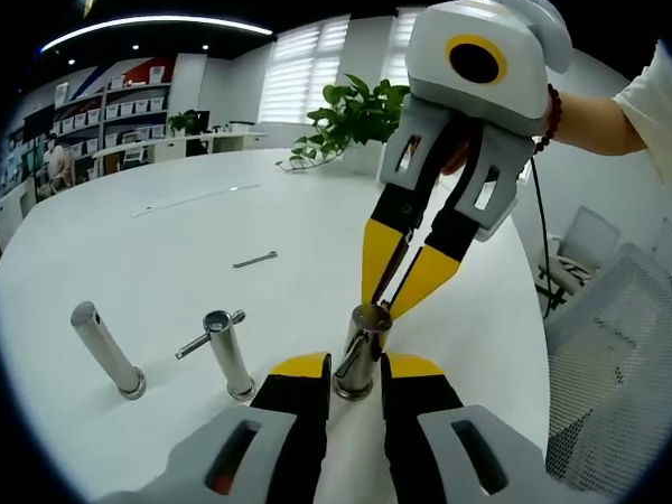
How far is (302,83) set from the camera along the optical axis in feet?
9.324

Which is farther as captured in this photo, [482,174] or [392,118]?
[392,118]

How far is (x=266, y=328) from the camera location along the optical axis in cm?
16.6

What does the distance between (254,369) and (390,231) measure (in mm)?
119

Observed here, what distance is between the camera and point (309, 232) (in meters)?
0.319

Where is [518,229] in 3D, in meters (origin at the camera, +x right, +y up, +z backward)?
(1.658, 0.208, -1.693)

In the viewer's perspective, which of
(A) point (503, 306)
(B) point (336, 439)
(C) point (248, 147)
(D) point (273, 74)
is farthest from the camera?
(D) point (273, 74)

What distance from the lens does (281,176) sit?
593mm

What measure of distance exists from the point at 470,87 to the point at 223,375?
8.24 inches

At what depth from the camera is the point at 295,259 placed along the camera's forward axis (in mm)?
256

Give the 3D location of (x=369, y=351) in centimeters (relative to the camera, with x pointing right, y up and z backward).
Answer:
(1.6, -4.9, -10.9)

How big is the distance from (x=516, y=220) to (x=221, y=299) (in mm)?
2318

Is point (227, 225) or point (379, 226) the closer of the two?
point (379, 226)

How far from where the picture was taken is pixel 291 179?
57.7 centimetres

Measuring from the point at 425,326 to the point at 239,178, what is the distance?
0.531 metres

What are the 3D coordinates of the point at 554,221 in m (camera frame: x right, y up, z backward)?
(1.916, 0.269, -1.401)

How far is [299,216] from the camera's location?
364 mm

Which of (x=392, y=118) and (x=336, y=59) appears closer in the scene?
(x=392, y=118)

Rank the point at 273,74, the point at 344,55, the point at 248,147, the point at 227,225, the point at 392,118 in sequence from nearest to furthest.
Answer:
the point at 227,225, the point at 392,118, the point at 344,55, the point at 248,147, the point at 273,74

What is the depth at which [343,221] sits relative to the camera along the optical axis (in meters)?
0.372

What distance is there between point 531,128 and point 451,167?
71 mm

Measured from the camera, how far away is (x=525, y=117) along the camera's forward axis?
0.070 metres

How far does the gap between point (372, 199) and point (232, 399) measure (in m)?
0.471
